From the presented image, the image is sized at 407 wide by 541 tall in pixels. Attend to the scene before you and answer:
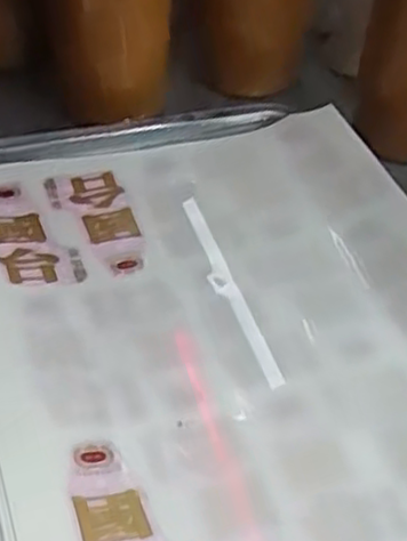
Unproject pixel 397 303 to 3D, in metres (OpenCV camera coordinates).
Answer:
(0.107, 0.018, 0.436)

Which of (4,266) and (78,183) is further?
(78,183)

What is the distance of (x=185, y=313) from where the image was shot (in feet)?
1.440

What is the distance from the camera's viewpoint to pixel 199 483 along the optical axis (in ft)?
1.191

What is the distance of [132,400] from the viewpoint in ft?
1.283

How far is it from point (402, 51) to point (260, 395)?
0.270 meters

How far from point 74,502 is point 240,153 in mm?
276

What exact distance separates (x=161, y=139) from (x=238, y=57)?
5.28 inches

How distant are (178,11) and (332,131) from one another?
0.152m

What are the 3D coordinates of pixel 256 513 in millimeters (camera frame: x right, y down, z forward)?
(24, 112, 355)

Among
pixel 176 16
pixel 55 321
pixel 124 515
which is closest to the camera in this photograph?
pixel 124 515

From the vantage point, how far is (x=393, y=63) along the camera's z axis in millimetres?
548

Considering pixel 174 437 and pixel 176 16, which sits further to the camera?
pixel 176 16

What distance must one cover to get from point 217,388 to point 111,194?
16.1 centimetres

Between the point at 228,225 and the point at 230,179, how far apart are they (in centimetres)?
4.3

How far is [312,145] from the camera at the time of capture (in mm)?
527

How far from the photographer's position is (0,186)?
502 mm

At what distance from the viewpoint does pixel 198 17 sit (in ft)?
1.960

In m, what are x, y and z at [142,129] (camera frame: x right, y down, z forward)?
(-0.040, -0.092, 0.540)

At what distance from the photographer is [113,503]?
13.64 inches

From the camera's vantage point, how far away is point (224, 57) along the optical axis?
631 mm

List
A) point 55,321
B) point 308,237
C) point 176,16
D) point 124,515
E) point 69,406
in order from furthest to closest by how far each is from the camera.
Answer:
point 176,16 → point 308,237 → point 55,321 → point 69,406 → point 124,515
